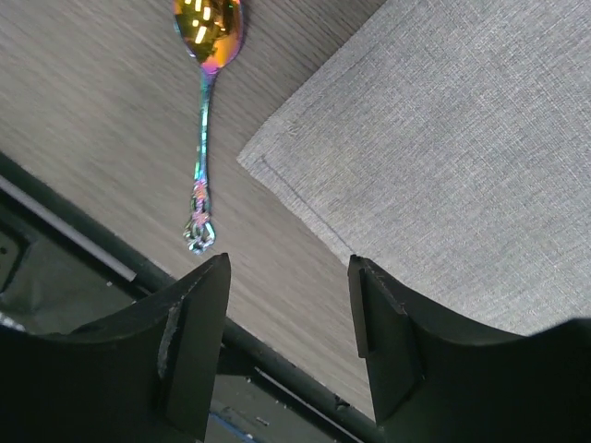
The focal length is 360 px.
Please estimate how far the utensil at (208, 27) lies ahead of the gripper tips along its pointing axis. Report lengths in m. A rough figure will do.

0.09

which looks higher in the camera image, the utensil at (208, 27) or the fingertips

the utensil at (208, 27)

